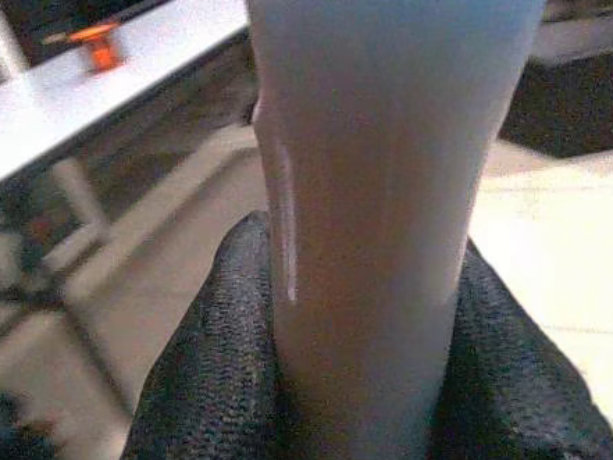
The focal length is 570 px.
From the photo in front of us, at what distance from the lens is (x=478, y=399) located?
6.6 cm

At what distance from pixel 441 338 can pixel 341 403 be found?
0.51 inches

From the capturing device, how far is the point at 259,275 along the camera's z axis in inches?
2.77

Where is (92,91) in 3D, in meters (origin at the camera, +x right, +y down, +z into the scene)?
(-0.379, -0.245, 0.979)

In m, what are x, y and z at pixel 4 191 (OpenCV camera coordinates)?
(-0.387, -0.049, 0.711)

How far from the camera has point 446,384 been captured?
70 mm

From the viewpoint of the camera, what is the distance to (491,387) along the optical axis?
0.066 metres

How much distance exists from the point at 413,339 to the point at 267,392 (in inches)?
0.64

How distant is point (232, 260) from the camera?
0.073 meters

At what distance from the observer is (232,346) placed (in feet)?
0.207

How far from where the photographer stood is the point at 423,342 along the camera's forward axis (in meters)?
0.058

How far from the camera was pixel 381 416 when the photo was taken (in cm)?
6.1

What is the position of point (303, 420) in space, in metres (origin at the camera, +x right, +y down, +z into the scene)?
(0.000, 0.022, 0.065)

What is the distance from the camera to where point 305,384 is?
6.3cm
